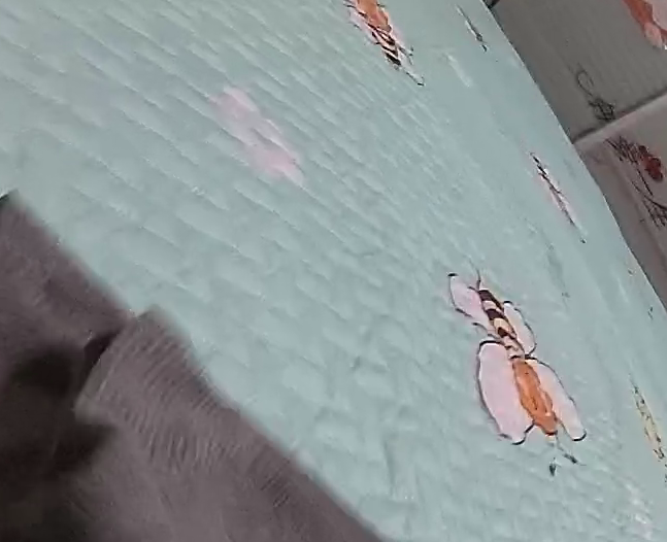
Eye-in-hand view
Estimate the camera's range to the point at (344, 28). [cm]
50.9 centimeters, roughly.
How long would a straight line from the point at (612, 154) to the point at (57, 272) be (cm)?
Looks like 241.6 centimeters.
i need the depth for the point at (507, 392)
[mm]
It's 431 millimeters away.
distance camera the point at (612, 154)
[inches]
Close to 92.3 inches.
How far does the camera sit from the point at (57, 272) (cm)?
Approximately 15.9 centimeters.
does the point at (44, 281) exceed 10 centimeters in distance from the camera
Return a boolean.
True
